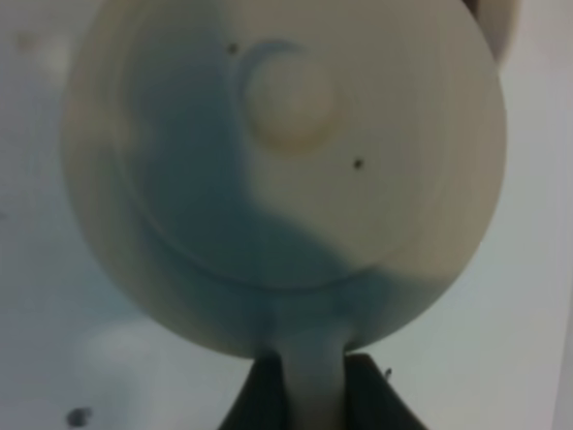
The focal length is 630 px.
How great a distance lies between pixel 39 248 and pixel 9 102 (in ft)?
0.136

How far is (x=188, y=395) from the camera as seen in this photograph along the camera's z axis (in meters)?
0.233

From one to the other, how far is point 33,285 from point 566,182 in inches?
12.72

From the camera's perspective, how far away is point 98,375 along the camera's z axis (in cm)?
20.5

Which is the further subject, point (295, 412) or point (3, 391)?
point (3, 391)

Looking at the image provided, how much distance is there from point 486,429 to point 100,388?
0.296 meters

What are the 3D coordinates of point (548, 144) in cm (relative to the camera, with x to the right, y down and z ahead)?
(14.9, -4.0, 36.3)

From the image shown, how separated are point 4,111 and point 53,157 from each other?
0.018 meters

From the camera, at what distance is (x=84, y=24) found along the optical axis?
0.171 m

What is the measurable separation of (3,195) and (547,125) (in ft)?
0.963

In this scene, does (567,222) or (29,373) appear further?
(567,222)

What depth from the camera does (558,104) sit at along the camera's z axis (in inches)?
14.09

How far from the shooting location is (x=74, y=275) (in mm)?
189

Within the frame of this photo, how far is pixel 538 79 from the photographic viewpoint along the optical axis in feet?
1.107

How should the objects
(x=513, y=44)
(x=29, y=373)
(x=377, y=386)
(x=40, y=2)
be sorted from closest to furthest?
(x=377, y=386) < (x=40, y=2) < (x=29, y=373) < (x=513, y=44)

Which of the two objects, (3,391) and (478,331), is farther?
(478,331)

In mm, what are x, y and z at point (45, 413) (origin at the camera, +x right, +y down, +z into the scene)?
(-75, 62, 196)

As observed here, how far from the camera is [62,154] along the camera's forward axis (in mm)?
175

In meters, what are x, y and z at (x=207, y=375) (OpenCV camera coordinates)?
(-0.030, 0.061, 0.236)

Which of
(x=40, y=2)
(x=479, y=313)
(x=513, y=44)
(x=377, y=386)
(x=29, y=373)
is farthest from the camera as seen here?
(x=479, y=313)

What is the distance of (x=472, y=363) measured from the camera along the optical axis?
375mm

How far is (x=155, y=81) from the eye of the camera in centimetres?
16.5

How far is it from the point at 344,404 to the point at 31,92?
4.61 inches
